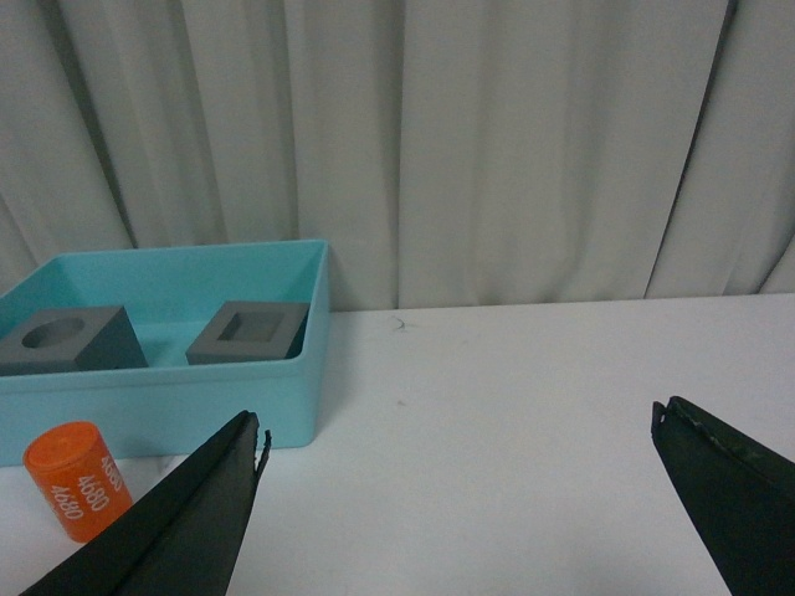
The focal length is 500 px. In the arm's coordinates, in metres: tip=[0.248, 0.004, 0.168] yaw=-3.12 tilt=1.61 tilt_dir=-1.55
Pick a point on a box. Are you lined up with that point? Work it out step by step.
Box: at (162, 409)
Going straight down, the gripper lands: below the picture
Error right in the picture: about -0.206 m
Error up in the picture: about 0.231 m
Picture right, in the arm's axes = (cos(yaw), sin(yaw)) = (cos(-3.12), sin(-3.12)) = (-1.000, -0.022)
Picture up, in the arm's axes = (-sin(yaw), cos(yaw)) = (0.022, -1.000)
Move = error right * picture right + error up * picture up = -0.206 * (-1.000, -0.022) + 0.231 * (0.022, -1.000) = (0.211, -0.226) m
Target = tip + move = (0.248, 0.004) + (0.211, -0.226) = (0.459, -0.222) m
Length of the move = sqrt(0.211^2 + (-0.226)^2) = 0.309 m
Lined up (within 0.02 m)? 0.309 >= 0.02, so no
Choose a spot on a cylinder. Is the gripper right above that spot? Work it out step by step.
Cylinder: at (70, 465)
Going straight down, the gripper lands: below the picture
Error right in the picture: about -0.233 m
Error up in the picture: about 0.158 m
Picture right, in the arm's axes = (cos(yaw), sin(yaw)) = (cos(-3.12), sin(-3.12)) = (-1.000, -0.022)
Picture up, in the arm's axes = (-sin(yaw), cos(yaw)) = (0.022, -1.000)
Move = error right * picture right + error up * picture up = -0.233 * (-1.000, -0.022) + 0.158 * (0.022, -1.000) = (0.236, -0.153) m
Target = tip + move = (0.248, 0.004) + (0.236, -0.153) = (0.484, -0.149) m
Length of the move = sqrt(0.236^2 + (-0.153)^2) = 0.281 m
Lined up (within 0.02 m)? 0.281 >= 0.02, so no
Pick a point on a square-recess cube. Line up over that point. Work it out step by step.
Square-recess cube: at (246, 332)
Going straight down, the gripper lands: below the picture
Error right in the picture: about -0.159 m
Error up in the picture: about 0.321 m
Picture right, in the arm's axes = (cos(yaw), sin(yaw)) = (cos(-3.12), sin(-3.12)) = (-1.000, -0.022)
Picture up, in the arm's axes = (-sin(yaw), cos(yaw)) = (0.022, -1.000)
Move = error right * picture right + error up * picture up = -0.159 * (-1.000, -0.022) + 0.321 * (0.022, -1.000) = (0.166, -0.318) m
Target = tip + move = (0.248, 0.004) + (0.166, -0.318) = (0.414, -0.314) m
Length of the move = sqrt(0.166^2 + (-0.318)^2) = 0.359 m
Lined up already (within 0.02 m)? 0.359 >= 0.02, so no
